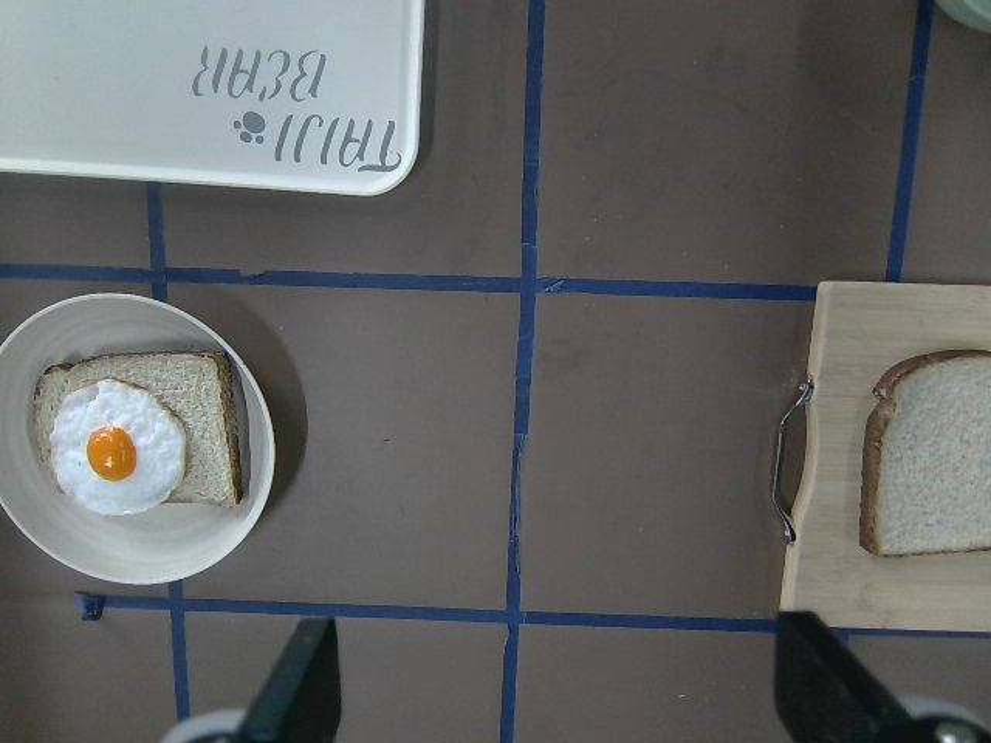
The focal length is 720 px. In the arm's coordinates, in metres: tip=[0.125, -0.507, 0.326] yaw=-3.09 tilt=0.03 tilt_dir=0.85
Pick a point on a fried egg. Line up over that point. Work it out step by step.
Fried egg: at (118, 441)
Going straight down, the gripper lands at: (526, 394)
Error right in the image ≈ -0.266 m
Error up in the image ≈ -0.022 m
Image right, in the arm's axes = (cos(yaw), sin(yaw)) = (cos(-3.09), sin(-3.09)) = (-0.999, -0.052)
Image up, in the arm's axes = (-sin(yaw), cos(yaw)) = (0.052, -0.999)
Move = error right × image right + error up × image up = -0.266 × (-0.999, -0.052) + (-0.022) × (0.052, -0.999) = (0.265, 0.036) m
Goal = tip + move = (0.125, -0.507) + (0.265, 0.036) = (0.390, -0.471) m
Distance to move = √(0.265² + 0.036²) = 0.267 m
Lined up to begin with (within 0.02 m)? 0.267 ≥ 0.02, so no
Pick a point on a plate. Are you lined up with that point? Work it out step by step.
Plate: at (166, 542)
Going straight down, the gripper lands at: (526, 394)
Error right in the image ≈ -0.254 m
Error up in the image ≈ -0.101 m
Image right, in the arm's axes = (cos(yaw), sin(yaw)) = (cos(-3.09), sin(-3.09)) = (-0.999, -0.052)
Image up, in the arm's axes = (-sin(yaw), cos(yaw)) = (0.052, -0.999)
Move = error right × image right + error up × image up = -0.254 × (-0.999, -0.052) + (-0.101) × (0.052, -0.999) = (0.248, 0.114) m
Goal = tip + move = (0.125, -0.507) + (0.248, 0.114) = (0.373, -0.393) m
Distance to move = √(0.248² + 0.114²) = 0.273 m
Lined up (within 0.02 m)? 0.273 ≥ 0.02, so no
